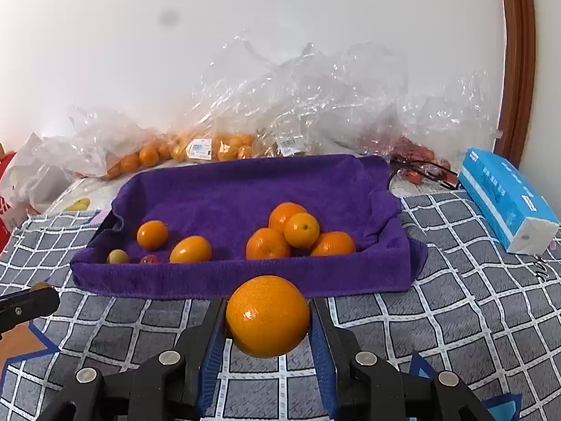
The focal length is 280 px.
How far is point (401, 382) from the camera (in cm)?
6.4
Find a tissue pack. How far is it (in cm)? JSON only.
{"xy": [508, 207], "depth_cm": 23.1}
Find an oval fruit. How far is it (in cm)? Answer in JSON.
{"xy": [190, 250], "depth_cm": 25.6}
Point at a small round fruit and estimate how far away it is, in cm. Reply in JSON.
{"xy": [117, 257], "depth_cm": 26.6}
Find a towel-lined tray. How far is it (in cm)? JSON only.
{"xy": [190, 284], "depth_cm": 23.6}
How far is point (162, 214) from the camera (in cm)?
35.5
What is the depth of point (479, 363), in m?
0.154
